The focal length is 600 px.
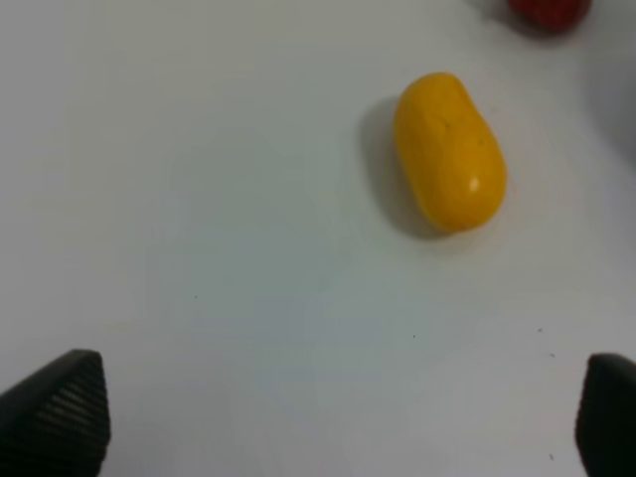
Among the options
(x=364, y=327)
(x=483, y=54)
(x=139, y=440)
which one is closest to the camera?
(x=139, y=440)

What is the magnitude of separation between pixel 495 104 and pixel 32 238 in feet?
1.10

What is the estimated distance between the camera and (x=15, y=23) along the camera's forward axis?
47.4 centimetres

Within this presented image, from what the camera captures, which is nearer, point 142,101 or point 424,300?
point 424,300

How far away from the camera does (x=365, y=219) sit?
400mm

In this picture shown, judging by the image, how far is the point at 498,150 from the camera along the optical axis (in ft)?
1.23

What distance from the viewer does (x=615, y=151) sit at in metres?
0.44

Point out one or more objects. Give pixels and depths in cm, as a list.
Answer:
- mango (449,151): 35.9 cm

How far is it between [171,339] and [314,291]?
0.09 m

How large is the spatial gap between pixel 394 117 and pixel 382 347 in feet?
0.50

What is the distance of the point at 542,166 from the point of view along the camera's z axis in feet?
1.40

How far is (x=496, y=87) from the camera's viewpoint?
461mm

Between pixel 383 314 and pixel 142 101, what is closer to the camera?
pixel 383 314

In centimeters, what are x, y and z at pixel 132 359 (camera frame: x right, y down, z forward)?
(-10.9, 6.7, 34.8)

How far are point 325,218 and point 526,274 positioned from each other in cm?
13.3

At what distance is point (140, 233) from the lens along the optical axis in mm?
389

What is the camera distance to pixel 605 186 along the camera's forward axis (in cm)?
42.1

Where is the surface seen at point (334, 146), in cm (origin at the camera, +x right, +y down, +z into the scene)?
(0.8, -6.8, 42.8)
